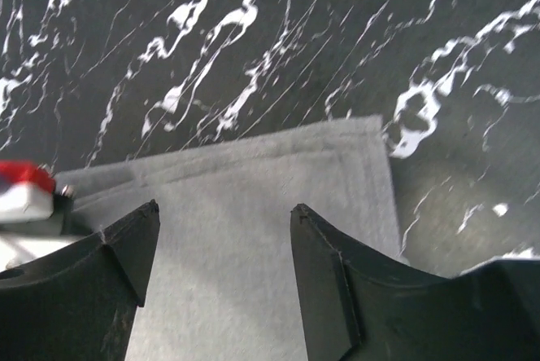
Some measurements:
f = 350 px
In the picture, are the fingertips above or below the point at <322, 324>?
above
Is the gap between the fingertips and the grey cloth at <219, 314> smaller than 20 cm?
yes
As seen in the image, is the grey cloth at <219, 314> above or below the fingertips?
below
